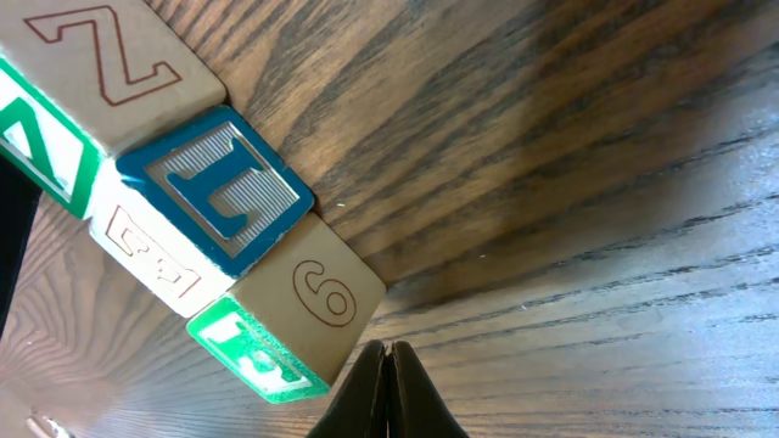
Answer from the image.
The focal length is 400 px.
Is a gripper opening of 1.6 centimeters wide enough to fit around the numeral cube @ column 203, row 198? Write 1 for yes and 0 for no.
0
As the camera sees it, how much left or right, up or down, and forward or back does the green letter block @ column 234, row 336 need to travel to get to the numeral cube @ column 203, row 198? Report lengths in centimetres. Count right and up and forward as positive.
-0.2, 2.9, -0.9
